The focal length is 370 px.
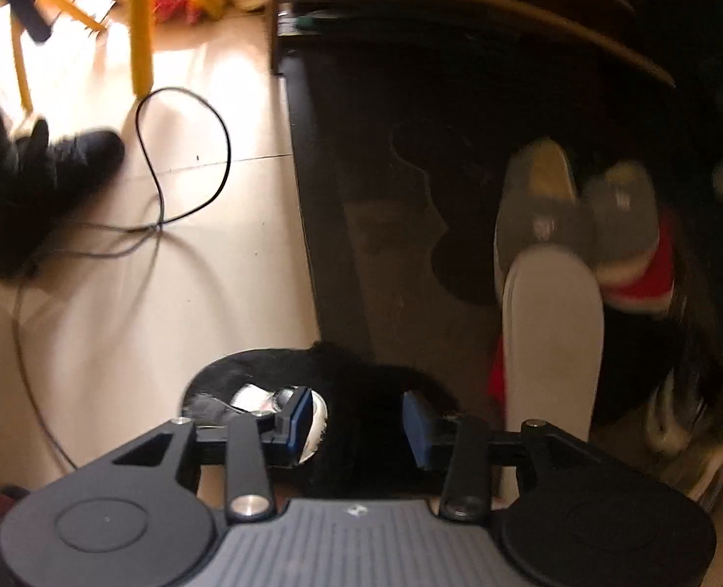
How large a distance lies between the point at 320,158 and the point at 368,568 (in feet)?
1.429

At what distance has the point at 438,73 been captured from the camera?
21.30 inches

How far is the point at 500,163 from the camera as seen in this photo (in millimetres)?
469

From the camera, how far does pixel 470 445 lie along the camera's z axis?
79 millimetres

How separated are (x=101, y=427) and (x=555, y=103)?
86.8cm

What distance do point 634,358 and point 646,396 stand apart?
50 mm

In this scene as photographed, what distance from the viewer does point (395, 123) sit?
0.467 metres

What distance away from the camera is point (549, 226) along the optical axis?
341mm

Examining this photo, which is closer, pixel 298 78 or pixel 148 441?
pixel 148 441

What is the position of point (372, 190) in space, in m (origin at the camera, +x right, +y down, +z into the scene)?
(0.013, -0.119, 0.412)

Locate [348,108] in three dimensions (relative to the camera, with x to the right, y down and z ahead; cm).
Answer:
(-1.7, -25.8, 46.6)

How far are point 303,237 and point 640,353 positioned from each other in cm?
38.6

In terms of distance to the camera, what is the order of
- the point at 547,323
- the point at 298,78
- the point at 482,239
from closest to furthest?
the point at 547,323
the point at 482,239
the point at 298,78

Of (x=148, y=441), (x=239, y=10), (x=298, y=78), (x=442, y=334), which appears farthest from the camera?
(x=239, y=10)

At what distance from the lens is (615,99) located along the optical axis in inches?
26.77

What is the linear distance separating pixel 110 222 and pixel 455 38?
2.202 feet

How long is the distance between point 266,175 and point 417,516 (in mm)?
410

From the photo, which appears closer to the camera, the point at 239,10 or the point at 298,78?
the point at 298,78

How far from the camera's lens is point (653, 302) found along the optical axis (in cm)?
31.2

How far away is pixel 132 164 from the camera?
15.26 inches

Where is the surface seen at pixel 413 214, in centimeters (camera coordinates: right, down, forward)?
(5.8, -8.9, 40.6)

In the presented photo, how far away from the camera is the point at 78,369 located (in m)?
0.284
